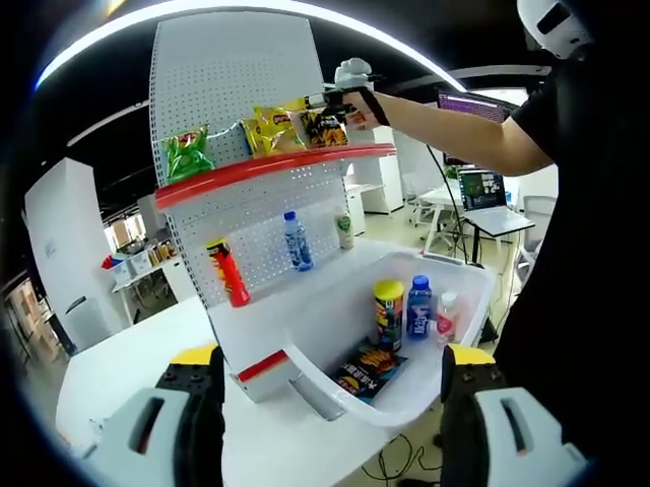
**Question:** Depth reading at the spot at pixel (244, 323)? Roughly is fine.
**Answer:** Roughly 517 mm.

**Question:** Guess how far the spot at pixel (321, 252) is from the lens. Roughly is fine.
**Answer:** Roughly 877 mm.

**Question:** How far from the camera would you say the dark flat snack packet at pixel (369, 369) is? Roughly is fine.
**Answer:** Roughly 438 mm.

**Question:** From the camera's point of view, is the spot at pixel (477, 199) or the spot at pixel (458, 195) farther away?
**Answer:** The spot at pixel (458, 195).

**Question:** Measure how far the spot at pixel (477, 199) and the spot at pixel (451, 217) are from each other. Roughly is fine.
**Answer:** Roughly 1698 mm.

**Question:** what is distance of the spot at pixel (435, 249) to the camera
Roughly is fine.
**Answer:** Roughly 2605 mm.

